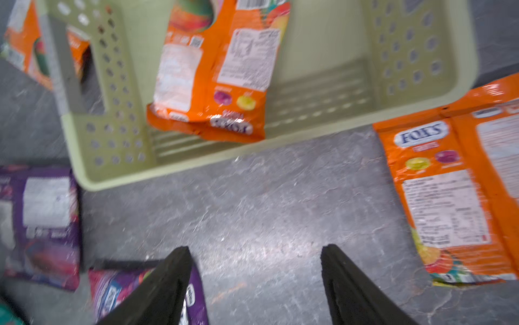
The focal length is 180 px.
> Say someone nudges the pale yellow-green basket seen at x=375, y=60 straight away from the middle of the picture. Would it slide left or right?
right
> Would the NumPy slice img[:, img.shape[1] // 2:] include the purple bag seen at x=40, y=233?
no
